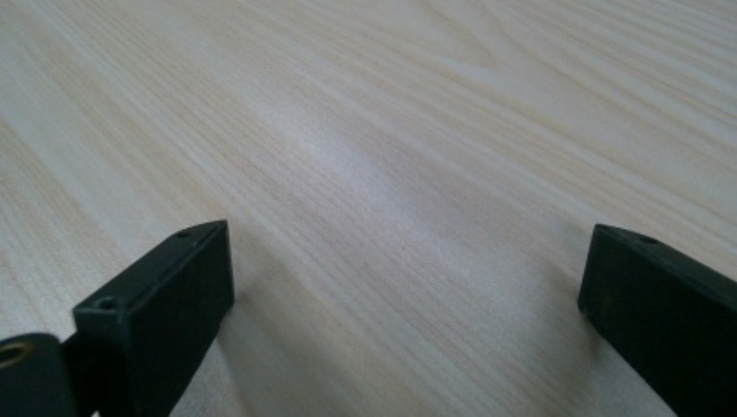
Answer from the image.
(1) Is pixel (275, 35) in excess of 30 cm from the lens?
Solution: nope
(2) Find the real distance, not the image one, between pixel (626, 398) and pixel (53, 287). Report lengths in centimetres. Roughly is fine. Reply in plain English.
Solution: The distance of pixel (626, 398) from pixel (53, 287) is about 15 cm.
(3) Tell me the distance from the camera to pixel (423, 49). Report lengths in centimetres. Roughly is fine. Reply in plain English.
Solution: Pixel (423, 49) has a depth from the camera of 14 cm.
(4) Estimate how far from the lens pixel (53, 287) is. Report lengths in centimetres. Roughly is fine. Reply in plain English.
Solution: The distance from the camera to pixel (53, 287) comes out to 10 cm.
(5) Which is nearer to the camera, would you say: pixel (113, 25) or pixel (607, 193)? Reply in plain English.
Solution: Comparing pixel (113, 25) and pixel (607, 193), the smaller distance from the camera belongs to pixel (607, 193).
